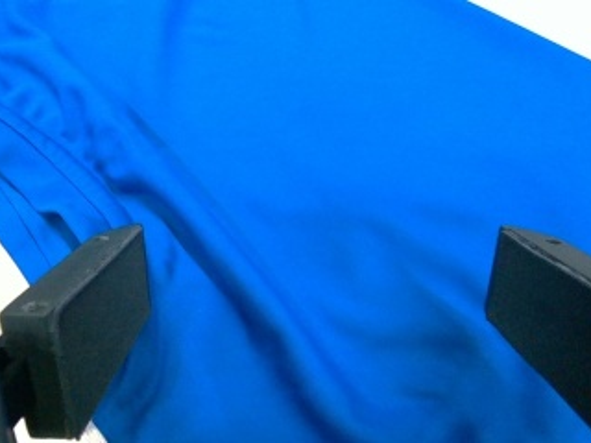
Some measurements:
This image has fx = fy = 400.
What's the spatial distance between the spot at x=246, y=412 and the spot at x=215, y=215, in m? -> It comes to 0.061 m.
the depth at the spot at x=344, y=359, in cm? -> 11.4 cm or so.
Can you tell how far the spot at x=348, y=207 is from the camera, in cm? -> About 13.8 cm.
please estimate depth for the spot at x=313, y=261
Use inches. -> It's about 5.1 in away.
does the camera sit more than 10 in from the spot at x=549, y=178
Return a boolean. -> False
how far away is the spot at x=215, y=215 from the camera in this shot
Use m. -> Its depth is about 0.132 m.
